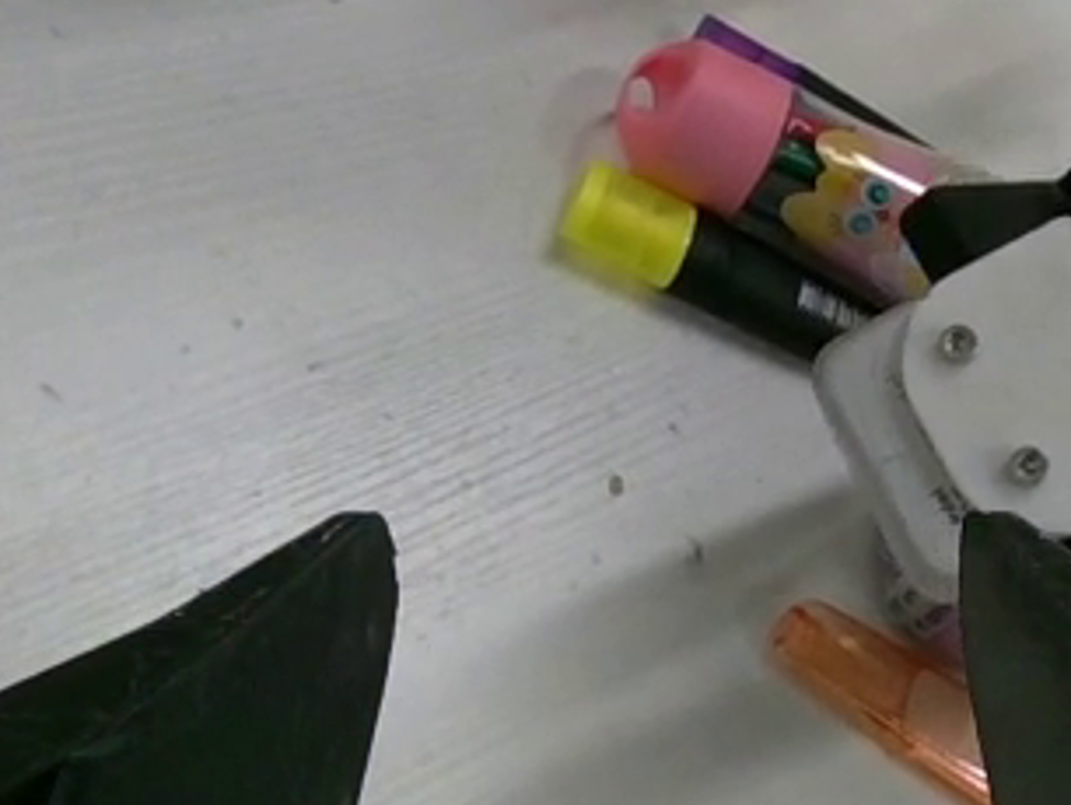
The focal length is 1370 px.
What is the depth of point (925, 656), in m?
0.356
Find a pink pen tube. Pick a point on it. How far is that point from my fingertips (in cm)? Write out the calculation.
Where the fingertips would meet: pixel (666, 540), depth ≈ 14.9 cm
Pink pen tube: pixel (715, 127), depth ≈ 36.1 cm
Forward = object depth − fingertip depth = 36.1 − 14.9 = 21.2 cm
Right of the fingertips ≈ 0.5 cm
Down from the fingertips ≈ -8.5 cm
Distance = √(forward² + right² + down²) = √(21.2² + 0.5² + (-8.5)²) = 22.8 cm
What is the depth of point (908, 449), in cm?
19.0
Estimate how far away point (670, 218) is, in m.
0.366
